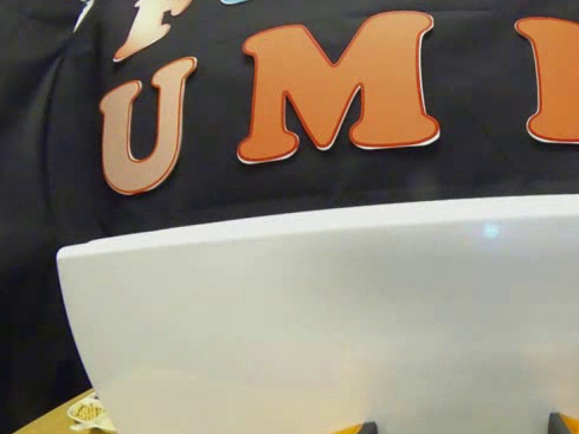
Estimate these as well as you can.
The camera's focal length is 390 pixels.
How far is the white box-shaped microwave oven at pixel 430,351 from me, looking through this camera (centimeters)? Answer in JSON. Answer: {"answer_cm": 12.6}
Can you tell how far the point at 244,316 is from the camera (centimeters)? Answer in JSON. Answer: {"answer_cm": 15.6}
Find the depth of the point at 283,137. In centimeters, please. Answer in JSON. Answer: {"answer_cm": 68.8}
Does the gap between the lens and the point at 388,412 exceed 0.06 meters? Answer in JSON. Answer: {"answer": true}
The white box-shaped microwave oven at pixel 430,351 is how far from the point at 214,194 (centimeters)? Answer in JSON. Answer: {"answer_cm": 66.4}
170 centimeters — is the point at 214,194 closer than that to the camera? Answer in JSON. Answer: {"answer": true}
